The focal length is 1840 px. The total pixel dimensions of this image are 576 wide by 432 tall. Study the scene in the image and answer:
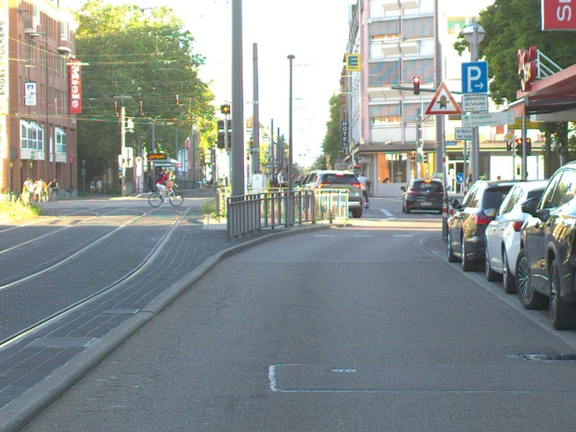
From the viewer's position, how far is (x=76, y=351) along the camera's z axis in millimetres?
15281

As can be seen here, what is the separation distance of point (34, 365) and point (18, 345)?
215 cm

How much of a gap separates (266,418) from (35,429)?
1.53 metres

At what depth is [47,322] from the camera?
18.5m

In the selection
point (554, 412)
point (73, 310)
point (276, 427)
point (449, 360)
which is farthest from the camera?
point (73, 310)

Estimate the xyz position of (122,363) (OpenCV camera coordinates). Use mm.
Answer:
(-1347, 1197, 15032)

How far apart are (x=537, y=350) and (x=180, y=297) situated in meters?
6.84

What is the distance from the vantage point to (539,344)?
16818mm

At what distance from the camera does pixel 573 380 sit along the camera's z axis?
1373 centimetres

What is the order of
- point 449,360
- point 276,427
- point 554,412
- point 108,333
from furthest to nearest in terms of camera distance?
point 108,333 > point 449,360 > point 554,412 > point 276,427

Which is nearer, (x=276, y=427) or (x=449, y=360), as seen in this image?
(x=276, y=427)

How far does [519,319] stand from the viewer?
19.9 m

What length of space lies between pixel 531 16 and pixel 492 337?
48.2m

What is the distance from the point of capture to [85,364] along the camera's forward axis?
562 inches

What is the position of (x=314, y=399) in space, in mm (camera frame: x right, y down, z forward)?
(182, 1259, 12701)

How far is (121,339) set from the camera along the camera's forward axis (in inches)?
649

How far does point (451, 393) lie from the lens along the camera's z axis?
13.0m

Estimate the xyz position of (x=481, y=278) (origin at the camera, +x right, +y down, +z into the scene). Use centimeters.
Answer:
(291, 93, 2749)

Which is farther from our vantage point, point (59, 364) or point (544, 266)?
point (544, 266)

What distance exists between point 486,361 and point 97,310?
20.0 feet

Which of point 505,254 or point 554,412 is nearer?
point 554,412

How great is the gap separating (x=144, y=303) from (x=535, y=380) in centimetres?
818

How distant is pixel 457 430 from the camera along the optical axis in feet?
36.7
